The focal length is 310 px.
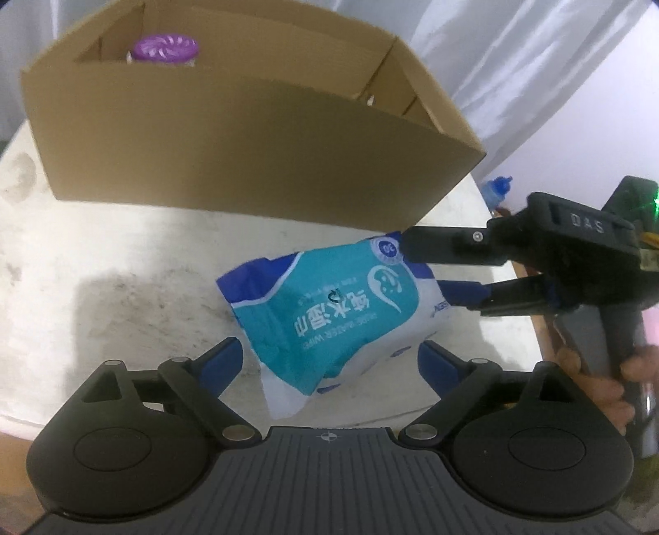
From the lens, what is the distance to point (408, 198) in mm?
238

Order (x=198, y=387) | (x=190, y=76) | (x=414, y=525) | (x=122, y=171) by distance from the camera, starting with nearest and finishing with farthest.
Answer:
1. (x=414, y=525)
2. (x=198, y=387)
3. (x=190, y=76)
4. (x=122, y=171)

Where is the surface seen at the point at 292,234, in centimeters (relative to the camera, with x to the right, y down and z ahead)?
(-3.2, -2.8, 23.5)

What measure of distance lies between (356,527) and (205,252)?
7.36 inches

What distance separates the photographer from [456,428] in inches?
2.48

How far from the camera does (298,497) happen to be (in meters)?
0.044

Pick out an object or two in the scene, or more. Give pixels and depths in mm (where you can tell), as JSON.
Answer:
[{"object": "cardboard box", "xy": [247, 136], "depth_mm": 157}, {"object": "wipes pack", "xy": [338, 313]}]

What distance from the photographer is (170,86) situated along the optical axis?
4.50 inches

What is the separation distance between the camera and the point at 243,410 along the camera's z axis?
0.522ft

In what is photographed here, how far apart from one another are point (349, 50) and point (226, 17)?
0.139 metres

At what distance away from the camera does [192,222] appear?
0.198 m

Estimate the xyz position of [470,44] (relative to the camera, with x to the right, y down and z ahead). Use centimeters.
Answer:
(25.2, -42.3, 42.5)

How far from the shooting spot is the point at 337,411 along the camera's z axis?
0.182 meters

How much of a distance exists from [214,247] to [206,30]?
233 mm

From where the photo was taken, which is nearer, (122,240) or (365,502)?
(365,502)

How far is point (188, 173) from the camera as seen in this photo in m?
0.172

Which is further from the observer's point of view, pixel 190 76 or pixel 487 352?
pixel 487 352

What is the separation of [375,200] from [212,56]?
9.41 inches
